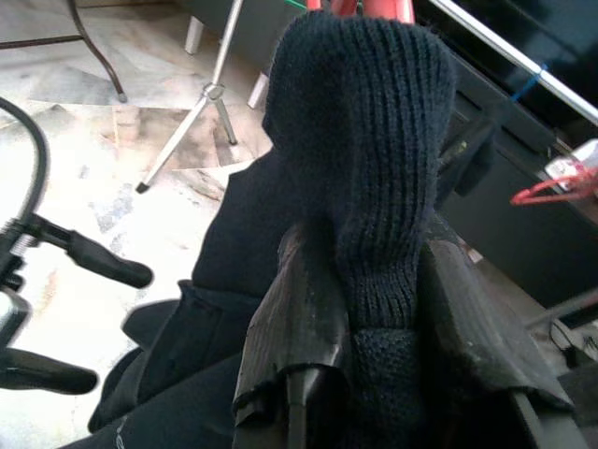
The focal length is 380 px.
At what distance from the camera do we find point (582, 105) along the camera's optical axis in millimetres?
662

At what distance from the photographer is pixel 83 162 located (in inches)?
41.40

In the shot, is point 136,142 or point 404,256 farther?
point 136,142

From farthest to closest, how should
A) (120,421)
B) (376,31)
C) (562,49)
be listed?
(562,49) → (120,421) → (376,31)

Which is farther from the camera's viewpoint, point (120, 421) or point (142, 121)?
point (142, 121)

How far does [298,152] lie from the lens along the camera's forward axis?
76 millimetres

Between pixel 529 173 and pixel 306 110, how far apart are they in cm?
113.9

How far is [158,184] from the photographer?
109.7 cm

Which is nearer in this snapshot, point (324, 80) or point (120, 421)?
point (324, 80)

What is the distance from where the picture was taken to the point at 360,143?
0.059m

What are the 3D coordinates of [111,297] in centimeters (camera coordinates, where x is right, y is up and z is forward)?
(-43.7, -17.8, 88.8)

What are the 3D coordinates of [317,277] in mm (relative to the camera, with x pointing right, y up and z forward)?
(3, -9, 62)

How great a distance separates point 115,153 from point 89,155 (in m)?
0.069

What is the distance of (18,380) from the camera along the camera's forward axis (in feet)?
0.620

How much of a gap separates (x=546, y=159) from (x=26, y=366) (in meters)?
1.305

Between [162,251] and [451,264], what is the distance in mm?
999

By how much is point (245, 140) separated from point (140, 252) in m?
0.567

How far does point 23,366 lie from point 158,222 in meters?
0.876

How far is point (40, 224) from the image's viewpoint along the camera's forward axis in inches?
7.98

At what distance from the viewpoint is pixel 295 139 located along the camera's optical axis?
75mm

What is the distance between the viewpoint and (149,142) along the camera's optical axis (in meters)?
1.179

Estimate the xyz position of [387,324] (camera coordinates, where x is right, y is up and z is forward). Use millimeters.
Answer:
(14, -16, 60)

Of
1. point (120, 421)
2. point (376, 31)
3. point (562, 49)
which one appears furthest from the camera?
point (562, 49)
